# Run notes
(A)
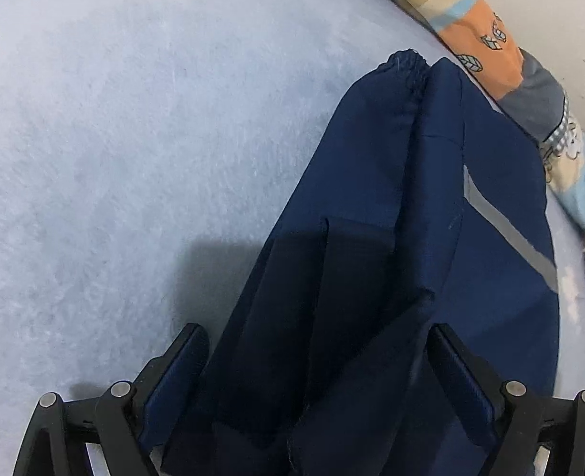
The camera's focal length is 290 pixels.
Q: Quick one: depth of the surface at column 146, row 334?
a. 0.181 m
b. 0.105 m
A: b.
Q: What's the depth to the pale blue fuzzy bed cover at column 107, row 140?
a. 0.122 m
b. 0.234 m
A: a.
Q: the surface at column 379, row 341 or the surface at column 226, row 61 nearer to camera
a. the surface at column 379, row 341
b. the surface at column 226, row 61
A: a.
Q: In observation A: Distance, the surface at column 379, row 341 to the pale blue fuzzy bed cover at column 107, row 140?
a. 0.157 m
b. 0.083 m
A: a.
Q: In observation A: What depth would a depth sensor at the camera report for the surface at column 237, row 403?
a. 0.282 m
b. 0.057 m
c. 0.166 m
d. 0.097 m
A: d.
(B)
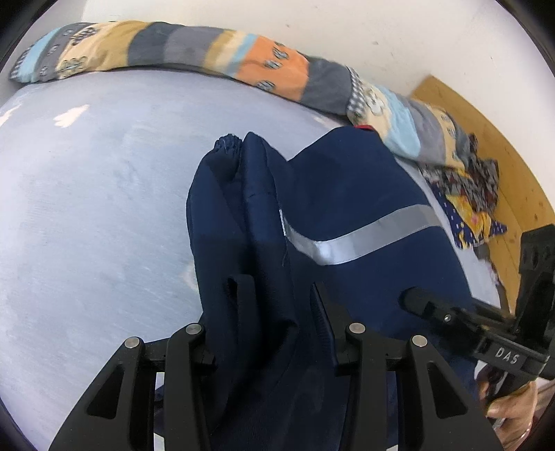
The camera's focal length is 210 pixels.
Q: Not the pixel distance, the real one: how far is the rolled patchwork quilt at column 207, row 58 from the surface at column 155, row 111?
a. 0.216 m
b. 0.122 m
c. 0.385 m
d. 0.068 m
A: a.
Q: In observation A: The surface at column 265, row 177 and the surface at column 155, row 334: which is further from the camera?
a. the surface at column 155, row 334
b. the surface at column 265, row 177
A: b.
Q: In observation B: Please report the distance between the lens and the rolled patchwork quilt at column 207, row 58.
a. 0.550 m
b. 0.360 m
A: b.
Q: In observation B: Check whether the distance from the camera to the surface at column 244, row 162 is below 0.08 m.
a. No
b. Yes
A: a.
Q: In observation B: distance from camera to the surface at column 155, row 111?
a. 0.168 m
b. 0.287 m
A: b.
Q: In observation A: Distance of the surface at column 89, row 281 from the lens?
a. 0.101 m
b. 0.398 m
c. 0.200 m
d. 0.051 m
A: a.
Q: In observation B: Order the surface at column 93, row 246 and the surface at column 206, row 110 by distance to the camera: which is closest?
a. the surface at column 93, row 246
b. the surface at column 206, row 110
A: a.
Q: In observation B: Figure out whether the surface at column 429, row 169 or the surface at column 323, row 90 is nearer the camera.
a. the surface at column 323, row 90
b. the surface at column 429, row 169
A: a.
